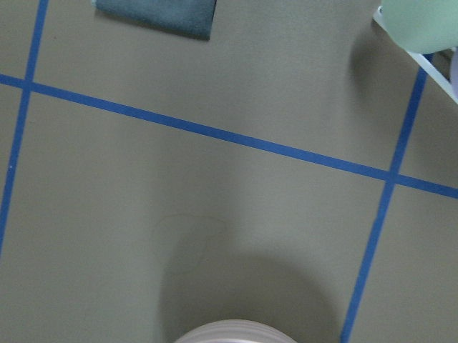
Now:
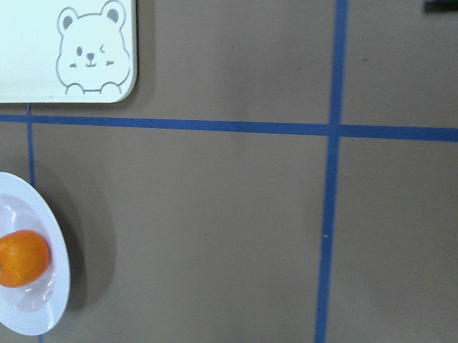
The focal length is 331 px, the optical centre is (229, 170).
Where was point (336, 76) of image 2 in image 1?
[35, 44]
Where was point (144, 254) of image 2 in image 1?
out of view
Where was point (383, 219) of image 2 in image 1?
[51, 158]
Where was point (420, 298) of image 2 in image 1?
[68, 218]
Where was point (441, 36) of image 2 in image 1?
[102, 34]
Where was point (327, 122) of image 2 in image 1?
[23, 78]
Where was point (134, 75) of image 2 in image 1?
out of view
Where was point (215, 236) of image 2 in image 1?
out of view
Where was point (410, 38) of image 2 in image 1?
[84, 30]
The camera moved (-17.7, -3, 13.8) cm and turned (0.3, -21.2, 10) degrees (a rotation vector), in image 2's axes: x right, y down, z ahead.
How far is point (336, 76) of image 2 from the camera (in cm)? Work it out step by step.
In image 1: (35, 44)
Lens distortion: small
Without the rotation = (35, 44) rotated by (-0.3, 21.2, -10) degrees = (160, 84)
Parallax in x = 160 - 336 = -176 px
Pixels from centre = 160 - 229 = -69 px
Depth = (focal length · move right - pixels from centre · move ahead) / parallax = (331 · (-17.7) - (-69) · 13.8) / (-176) = (-5858.7 - (-952.2)) / (-176) = -4906.5 / (-176) = 27.9 cm
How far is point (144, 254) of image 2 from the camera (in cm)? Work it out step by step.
In image 1: out of view, so can't triangulate
Depth by eye ≈ 38.4 cm
